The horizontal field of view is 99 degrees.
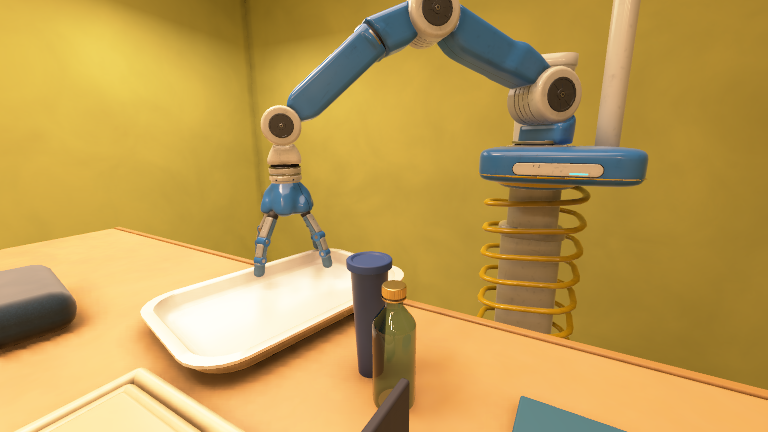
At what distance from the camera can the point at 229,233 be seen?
250.6 centimetres

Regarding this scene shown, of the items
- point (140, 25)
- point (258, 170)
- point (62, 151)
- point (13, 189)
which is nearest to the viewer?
point (13, 189)

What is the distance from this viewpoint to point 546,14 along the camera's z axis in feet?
4.983

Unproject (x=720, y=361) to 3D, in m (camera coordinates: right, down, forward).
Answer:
(1.467, 0.634, 1.446)

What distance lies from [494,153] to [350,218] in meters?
1.681

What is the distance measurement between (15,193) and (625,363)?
2.298 m

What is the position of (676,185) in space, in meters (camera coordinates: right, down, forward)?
(1.240, -0.129, 1.406)

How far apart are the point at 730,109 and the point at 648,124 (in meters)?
0.251

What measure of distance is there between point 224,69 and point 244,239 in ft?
4.110

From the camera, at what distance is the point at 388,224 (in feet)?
7.096

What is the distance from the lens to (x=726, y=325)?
1.412 metres

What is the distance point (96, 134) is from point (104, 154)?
0.106 metres

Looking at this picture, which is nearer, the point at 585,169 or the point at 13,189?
the point at 585,169

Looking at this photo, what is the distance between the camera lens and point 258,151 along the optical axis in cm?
264.1

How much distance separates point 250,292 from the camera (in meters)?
0.585

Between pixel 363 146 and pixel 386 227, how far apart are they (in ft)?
1.793

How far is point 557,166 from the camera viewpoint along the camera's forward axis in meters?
0.648

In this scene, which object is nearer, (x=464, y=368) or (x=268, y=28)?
(x=464, y=368)

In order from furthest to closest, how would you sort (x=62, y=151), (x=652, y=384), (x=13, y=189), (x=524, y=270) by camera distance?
(x=62, y=151) → (x=13, y=189) → (x=524, y=270) → (x=652, y=384)

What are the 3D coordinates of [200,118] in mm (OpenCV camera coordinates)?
(-1231, -654, 2224)

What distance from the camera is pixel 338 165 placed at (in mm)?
2273

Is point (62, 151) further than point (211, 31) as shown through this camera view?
No

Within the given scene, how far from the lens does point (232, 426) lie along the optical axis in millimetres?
296
